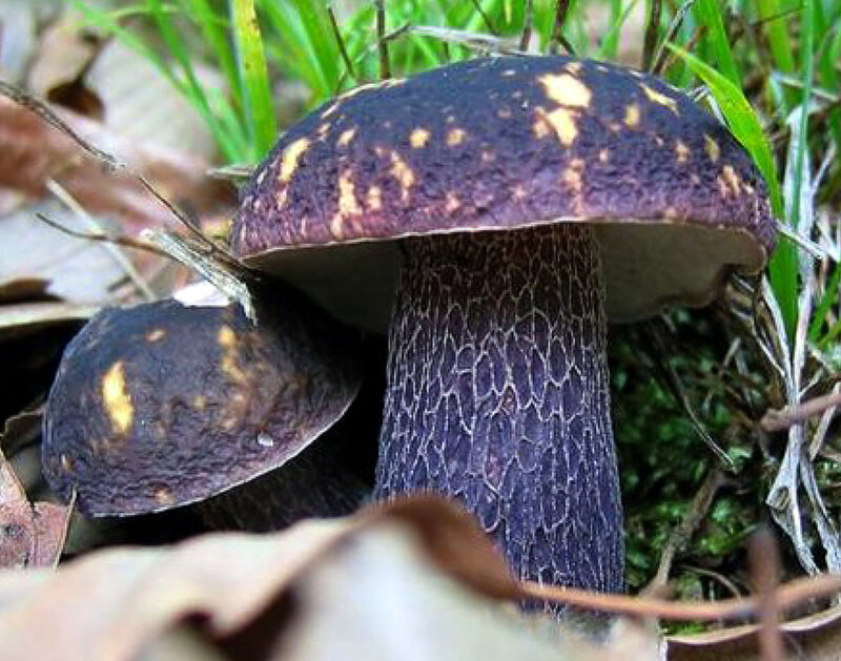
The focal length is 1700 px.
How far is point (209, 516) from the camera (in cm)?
31.6
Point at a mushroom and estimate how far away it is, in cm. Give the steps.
Pixel: (510, 271)
Edge pixels: (480, 61), (552, 582)
Span in the image = √((552 - 480)² + (582 - 61)²) = 526 px
True span ≈ 8.9 cm
Distance from the camera = focal length · true span / span in the image = 1700 · 8.9 / 526 = 28.8 cm
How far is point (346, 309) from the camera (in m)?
0.35
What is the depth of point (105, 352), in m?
0.30
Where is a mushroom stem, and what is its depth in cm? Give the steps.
Pixel: (509, 397)
Edge pixels: (468, 233), (556, 583)
Span in the image = √((556 - 468)² + (583 - 233)²) = 361 px
True span ≈ 6.2 cm
Distance from the camera = focal length · true span / span in the image = 1700 · 6.2 / 361 = 29.2 cm
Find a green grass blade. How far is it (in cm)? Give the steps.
Pixel: (764, 164)
Edge pixels: (672, 44), (794, 326)
Span in the image = √((794 - 672)² + (326 - 44)²) = 307 px
True span ≈ 5.5 cm
Distance from the camera = focal length · true span / span in the image = 1700 · 5.5 / 307 = 30.5 cm
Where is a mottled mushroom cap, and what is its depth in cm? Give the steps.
Pixel: (510, 179)
Edge pixels: (245, 191), (758, 179)
Span in the image = √((758 - 245)² + (191 - 179)²) = 513 px
True span ≈ 8.1 cm
Distance from the camera = focal length · true span / span in the image = 1700 · 8.1 / 513 = 26.8 cm
